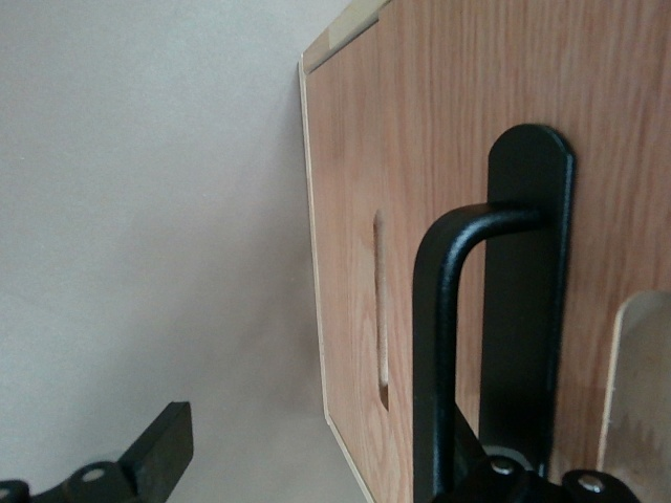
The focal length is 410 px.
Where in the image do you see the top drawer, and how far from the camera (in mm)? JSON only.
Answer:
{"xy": [440, 136], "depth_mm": 156}

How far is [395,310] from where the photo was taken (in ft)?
0.696

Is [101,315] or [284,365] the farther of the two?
[284,365]

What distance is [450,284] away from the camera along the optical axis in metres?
0.098

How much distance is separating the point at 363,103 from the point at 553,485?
18.9 cm

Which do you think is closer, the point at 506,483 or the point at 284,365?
the point at 506,483

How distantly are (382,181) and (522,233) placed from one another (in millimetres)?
104

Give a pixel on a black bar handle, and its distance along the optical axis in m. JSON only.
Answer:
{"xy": [438, 346], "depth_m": 0.101}

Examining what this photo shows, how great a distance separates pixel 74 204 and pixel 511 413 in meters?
0.314

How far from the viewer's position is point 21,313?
0.995ft

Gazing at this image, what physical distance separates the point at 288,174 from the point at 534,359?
26.5 cm

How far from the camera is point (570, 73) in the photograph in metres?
0.101

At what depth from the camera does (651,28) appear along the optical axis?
0.084 m

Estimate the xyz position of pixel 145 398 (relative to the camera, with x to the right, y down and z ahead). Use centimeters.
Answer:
(-16.6, 12.2, 34.8)

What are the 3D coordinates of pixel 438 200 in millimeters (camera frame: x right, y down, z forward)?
(40, -23, 162)

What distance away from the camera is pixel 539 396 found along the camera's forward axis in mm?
117

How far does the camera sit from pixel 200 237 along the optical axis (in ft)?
1.089

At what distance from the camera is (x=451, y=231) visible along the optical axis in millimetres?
100

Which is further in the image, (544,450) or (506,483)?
(544,450)
